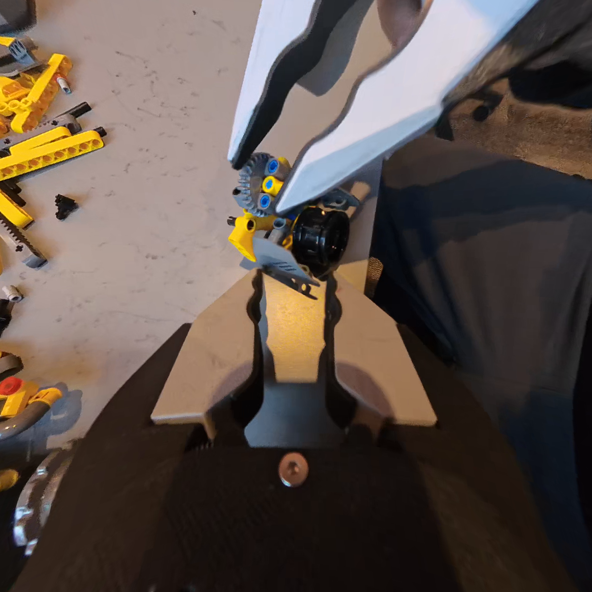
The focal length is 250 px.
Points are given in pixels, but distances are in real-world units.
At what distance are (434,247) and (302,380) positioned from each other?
0.718 feet

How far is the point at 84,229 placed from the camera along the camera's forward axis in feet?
0.531

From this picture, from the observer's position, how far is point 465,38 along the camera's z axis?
69 mm

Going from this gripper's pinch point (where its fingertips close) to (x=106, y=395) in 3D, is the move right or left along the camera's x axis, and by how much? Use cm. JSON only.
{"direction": "left", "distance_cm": 10.5}

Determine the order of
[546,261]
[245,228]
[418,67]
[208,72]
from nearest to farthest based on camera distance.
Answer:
[418,67] → [245,228] → [208,72] → [546,261]

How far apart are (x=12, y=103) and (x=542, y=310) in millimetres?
457

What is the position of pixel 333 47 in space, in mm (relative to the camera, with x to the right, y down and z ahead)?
(16, -104, 104)

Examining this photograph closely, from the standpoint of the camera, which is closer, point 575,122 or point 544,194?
point 544,194

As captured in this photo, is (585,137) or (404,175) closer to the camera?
(404,175)

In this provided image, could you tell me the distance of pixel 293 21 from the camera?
3.11 inches

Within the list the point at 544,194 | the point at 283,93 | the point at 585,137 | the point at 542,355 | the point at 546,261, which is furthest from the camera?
the point at 585,137

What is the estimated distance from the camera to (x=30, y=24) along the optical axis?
0.665ft

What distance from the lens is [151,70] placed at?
193mm

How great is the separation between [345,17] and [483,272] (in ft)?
0.803

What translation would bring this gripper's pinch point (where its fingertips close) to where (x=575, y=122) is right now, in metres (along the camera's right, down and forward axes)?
(1.121, -0.681, 0.844)

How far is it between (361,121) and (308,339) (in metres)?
0.106

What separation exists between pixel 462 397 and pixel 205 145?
8.11 inches

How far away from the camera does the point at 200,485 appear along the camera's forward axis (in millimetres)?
47

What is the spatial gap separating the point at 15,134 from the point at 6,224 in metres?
0.077

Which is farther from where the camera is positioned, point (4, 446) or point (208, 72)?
point (208, 72)

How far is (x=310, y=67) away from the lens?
0.094 m

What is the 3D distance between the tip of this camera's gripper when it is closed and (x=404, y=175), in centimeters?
22.6

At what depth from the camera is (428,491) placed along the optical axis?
47mm

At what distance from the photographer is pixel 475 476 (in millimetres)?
52

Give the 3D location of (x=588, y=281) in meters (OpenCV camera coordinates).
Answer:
(0.283, -0.014, 0.240)

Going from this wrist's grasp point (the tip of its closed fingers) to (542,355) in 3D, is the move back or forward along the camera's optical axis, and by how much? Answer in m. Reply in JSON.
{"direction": "forward", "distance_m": 0.073}

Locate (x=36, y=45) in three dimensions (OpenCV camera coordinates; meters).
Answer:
(-0.188, -0.181, 0.180)
